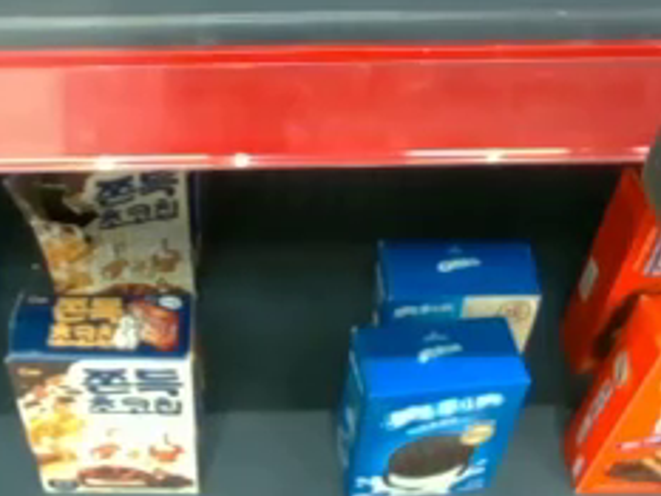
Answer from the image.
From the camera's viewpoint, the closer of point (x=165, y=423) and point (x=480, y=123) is point (x=480, y=123).
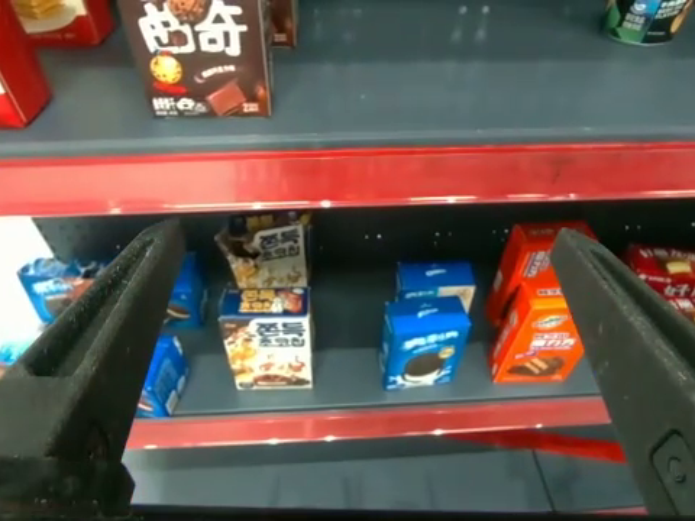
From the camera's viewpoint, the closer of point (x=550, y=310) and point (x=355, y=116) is point (x=355, y=116).
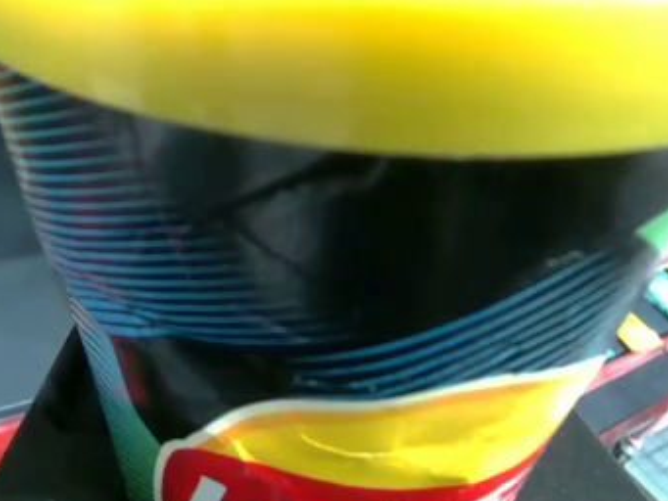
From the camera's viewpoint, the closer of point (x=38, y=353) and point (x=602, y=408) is point (x=38, y=353).
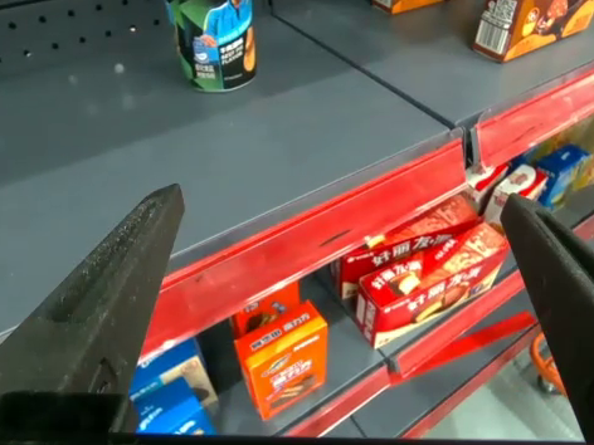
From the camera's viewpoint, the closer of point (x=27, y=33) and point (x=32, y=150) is point (x=32, y=150).
